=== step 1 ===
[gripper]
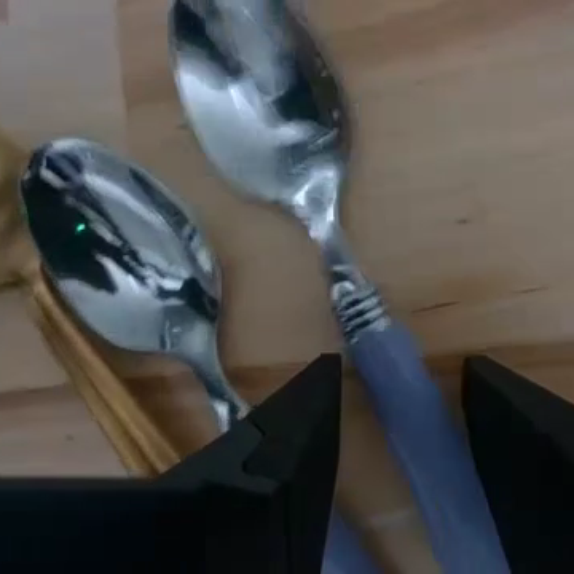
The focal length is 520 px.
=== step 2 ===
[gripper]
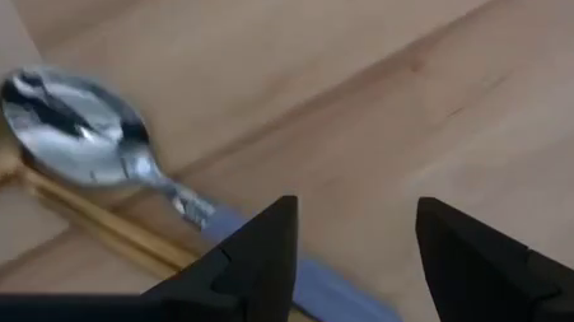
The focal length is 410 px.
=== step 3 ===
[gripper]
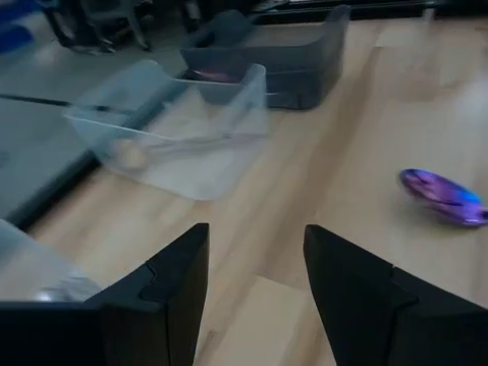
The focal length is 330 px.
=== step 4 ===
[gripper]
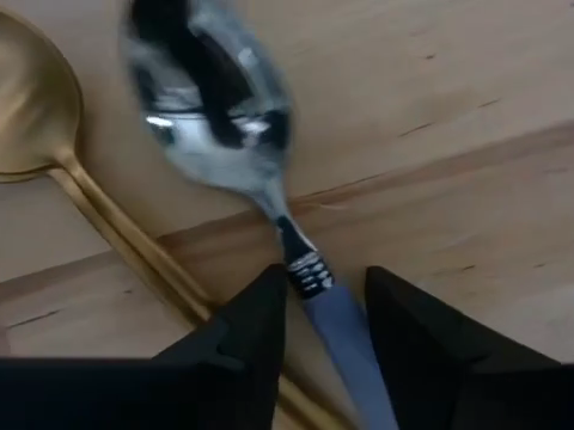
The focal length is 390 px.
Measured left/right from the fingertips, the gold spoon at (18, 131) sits 3 inches left.
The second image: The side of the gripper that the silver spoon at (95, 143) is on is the left.
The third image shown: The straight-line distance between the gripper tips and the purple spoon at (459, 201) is 8 inches.
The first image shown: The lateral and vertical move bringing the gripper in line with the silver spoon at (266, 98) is 1 inch left and 2 inches up.
